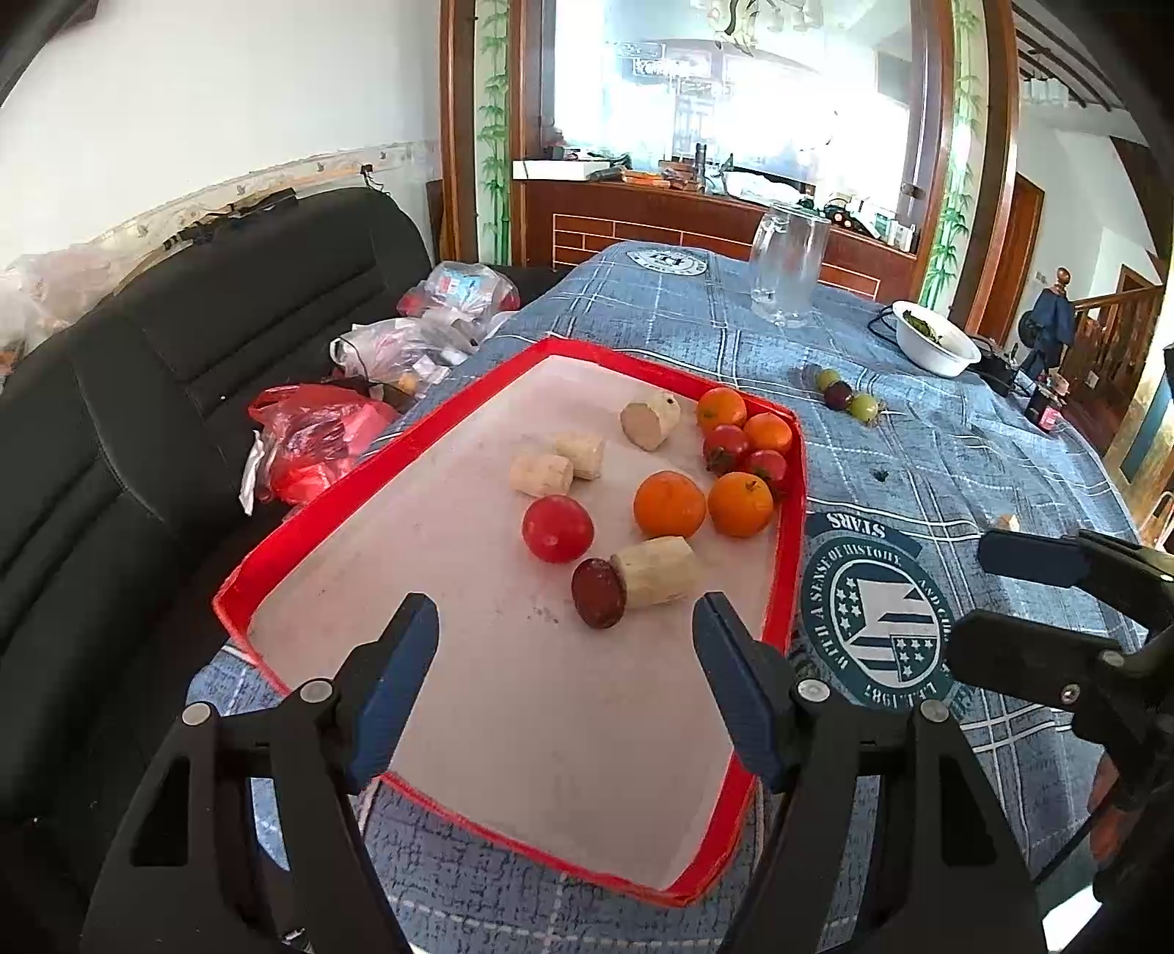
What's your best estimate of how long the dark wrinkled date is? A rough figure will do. Estimated 3cm.
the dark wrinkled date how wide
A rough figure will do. Something like 2cm.
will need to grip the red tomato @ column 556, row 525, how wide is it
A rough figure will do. 3cm or so.
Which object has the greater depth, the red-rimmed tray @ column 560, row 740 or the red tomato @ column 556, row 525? Farther: the red tomato
